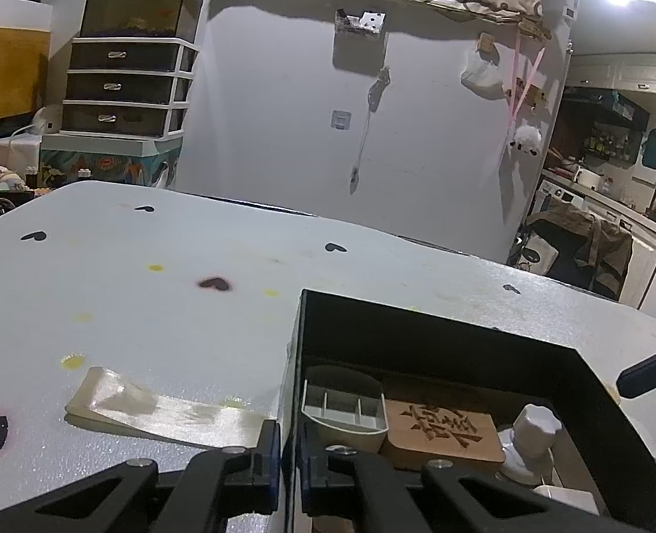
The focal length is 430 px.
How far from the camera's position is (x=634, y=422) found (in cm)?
32.4

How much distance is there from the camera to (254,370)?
27.7 centimetres

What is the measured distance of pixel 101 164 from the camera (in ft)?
3.260

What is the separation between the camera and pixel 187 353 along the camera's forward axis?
276mm

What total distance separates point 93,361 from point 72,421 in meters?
0.056

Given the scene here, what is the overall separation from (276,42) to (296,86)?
15.4cm

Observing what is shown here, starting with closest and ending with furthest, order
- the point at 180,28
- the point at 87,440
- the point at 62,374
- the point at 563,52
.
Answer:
the point at 87,440 < the point at 62,374 < the point at 180,28 < the point at 563,52

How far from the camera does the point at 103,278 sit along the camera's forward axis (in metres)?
0.340

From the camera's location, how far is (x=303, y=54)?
118.8 centimetres

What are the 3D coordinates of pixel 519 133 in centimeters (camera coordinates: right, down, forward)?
(60.4, -43.3, 123.2)

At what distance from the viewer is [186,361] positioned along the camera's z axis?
0.876 feet

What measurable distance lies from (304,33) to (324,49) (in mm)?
78

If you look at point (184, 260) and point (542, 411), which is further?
point (184, 260)

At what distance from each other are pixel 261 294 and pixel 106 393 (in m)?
0.188

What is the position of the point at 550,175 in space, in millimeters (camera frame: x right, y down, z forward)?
(1708, -750, 2982)

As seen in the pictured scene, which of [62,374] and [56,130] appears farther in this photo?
[56,130]

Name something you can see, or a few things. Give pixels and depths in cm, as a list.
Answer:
- black box [438, 322]: 25.5 cm
- tabletop [118, 284]: 33.9 cm

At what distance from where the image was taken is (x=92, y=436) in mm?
187
